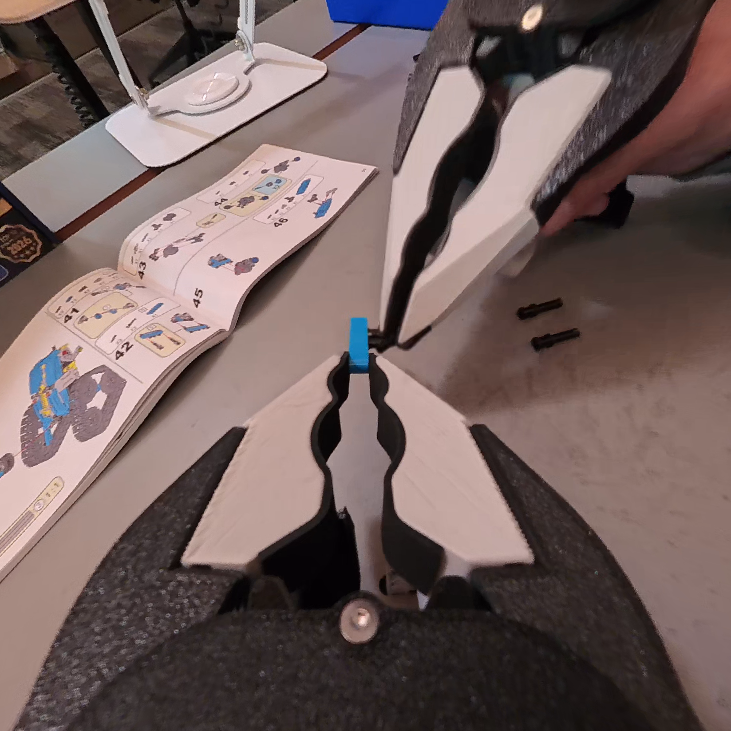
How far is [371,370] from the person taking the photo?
5.16 inches

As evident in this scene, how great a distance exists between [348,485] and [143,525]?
0.111 m

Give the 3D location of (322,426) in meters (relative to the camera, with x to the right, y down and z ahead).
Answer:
(-0.012, 0.017, 0.094)

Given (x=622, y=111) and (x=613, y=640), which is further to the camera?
(x=622, y=111)

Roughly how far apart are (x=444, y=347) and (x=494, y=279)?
0.059 metres

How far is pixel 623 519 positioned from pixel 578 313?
0.108 meters

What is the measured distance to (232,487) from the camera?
75mm

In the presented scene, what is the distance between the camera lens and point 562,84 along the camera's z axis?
11.9 cm

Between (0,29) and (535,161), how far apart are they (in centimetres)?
420.4

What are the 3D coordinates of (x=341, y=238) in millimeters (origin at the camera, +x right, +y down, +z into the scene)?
(-18, -90, 266)

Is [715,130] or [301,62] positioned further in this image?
[301,62]

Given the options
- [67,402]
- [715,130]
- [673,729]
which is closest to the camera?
[673,729]

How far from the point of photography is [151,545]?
63 millimetres

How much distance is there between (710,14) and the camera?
0.125 metres

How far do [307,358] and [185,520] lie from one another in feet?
0.490

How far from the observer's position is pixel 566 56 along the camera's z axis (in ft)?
0.392

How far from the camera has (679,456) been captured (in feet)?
0.502

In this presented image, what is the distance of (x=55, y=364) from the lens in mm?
225

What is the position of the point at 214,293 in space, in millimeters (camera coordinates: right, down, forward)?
(-99, -46, 238)

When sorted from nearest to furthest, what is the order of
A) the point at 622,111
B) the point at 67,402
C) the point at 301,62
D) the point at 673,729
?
the point at 673,729, the point at 622,111, the point at 67,402, the point at 301,62

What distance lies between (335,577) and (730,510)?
6.40 inches

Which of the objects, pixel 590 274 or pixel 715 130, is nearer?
pixel 715 130

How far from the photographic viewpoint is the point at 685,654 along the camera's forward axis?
118mm
